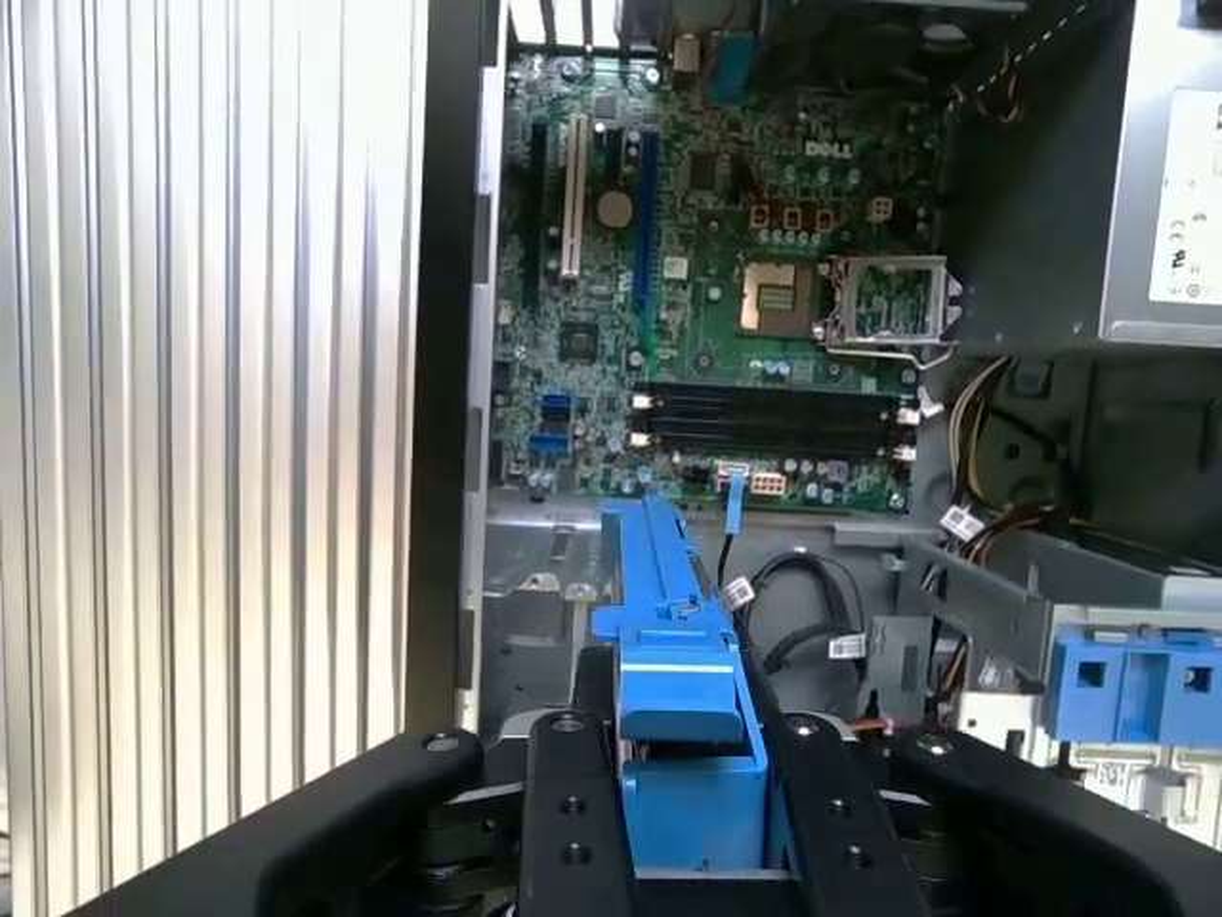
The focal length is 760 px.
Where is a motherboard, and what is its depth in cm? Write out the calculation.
Position in the image: (690, 220)
Edges: (705, 503), (726, 49)
Size in pixels = √((726 − 705)² + (503 − 49)²) = 454 px
Actual size ≈ 24.2 cm
Distance = focal length × actual size ÷ size in pixels = 760 × 24.2 ÷ 454 = 40.5 cm
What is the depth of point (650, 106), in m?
0.415
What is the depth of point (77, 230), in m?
0.434
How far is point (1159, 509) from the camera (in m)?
0.385
